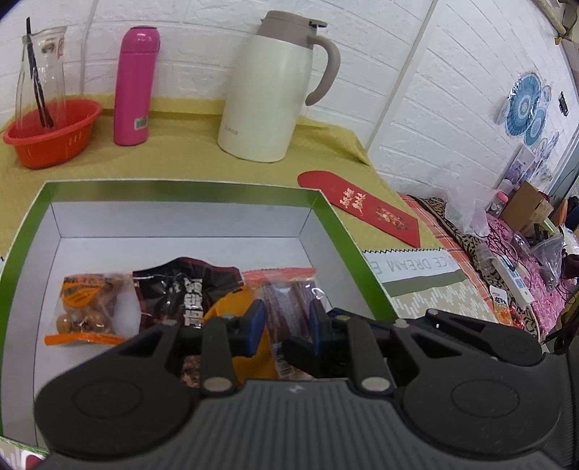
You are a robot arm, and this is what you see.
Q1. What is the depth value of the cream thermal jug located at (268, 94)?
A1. around 368 millimeters

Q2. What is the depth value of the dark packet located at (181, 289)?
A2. around 188 millimeters

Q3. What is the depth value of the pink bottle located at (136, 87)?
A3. around 304 millimeters

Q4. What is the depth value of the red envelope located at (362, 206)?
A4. around 433 millimeters

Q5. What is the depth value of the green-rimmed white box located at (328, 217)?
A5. around 264 millimeters

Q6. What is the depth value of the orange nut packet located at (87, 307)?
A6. around 131 millimeters

